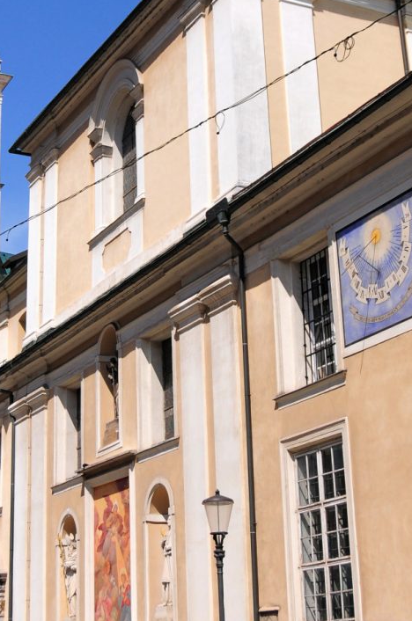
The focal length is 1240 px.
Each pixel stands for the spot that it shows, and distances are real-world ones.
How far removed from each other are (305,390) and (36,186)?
513 inches

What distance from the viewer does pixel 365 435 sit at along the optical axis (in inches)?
605

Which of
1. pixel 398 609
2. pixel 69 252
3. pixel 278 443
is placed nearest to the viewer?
pixel 398 609

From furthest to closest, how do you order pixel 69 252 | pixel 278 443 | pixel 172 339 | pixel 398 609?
pixel 69 252 → pixel 172 339 → pixel 278 443 → pixel 398 609

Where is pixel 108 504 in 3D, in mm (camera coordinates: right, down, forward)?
(-1747, 3457, 22512)

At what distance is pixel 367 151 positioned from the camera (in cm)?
1573

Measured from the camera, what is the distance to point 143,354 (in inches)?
857

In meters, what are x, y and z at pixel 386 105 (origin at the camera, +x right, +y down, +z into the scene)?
(2.22, -2.52, 15.04)

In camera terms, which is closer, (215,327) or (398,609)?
(398,609)

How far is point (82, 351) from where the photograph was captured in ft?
79.9

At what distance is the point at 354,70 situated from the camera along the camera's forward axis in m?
21.6

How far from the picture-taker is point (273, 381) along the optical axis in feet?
57.5

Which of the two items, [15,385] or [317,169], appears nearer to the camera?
[317,169]

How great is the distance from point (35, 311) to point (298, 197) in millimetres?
11425

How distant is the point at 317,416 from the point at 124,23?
1026cm

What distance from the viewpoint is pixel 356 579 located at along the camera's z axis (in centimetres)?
1523

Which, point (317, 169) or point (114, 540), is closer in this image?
point (317, 169)

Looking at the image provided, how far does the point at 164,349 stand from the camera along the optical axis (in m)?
21.7

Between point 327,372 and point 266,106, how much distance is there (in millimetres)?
5362

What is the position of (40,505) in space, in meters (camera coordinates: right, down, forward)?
(-3.35, 3.93, 25.42)

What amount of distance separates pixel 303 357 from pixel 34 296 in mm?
11190

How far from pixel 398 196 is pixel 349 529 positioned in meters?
4.12

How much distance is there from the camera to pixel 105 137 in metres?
24.7
